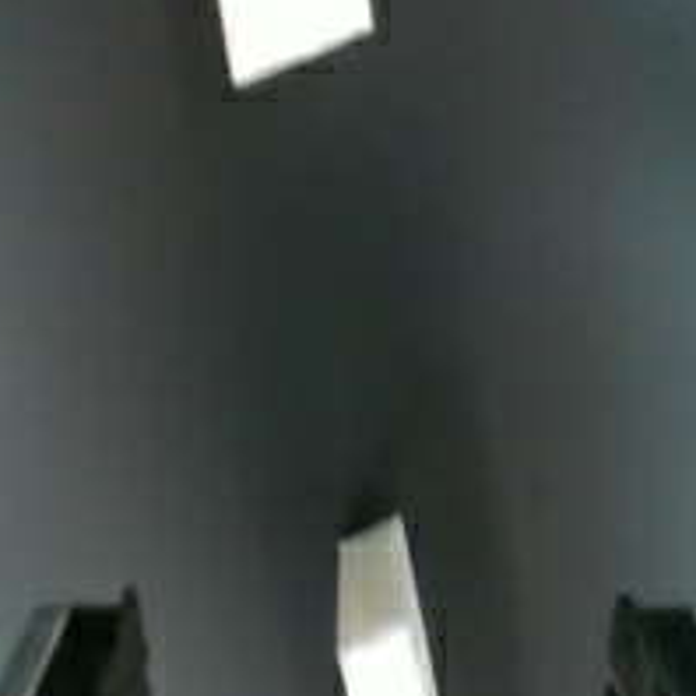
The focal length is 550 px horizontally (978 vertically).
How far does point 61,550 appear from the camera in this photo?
186 mm

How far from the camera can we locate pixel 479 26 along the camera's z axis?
148mm

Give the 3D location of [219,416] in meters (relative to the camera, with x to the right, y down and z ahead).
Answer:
(-0.040, 0.012, 0.174)

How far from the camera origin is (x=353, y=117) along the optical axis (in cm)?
15.3

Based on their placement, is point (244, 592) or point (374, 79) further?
point (244, 592)

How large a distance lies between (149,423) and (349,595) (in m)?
0.070

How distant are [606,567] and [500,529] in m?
0.036

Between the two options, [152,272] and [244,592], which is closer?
[152,272]

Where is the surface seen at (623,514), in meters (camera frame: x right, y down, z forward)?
(0.088, 0.030, 0.179)

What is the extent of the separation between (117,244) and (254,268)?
0.040 m

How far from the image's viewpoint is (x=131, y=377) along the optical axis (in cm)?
17.1

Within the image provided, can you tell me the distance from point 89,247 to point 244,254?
0.045m

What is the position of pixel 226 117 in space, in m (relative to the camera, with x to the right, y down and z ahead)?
(-0.034, -0.036, 0.154)

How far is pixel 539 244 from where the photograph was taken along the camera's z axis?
160 millimetres

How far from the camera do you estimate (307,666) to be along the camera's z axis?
19.5cm

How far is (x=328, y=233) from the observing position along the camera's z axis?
16.1 cm

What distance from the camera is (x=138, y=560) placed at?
186 millimetres

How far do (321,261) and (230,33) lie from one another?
5.2 cm

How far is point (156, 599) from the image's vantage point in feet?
0.622

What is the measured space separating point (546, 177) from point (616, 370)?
0.042m
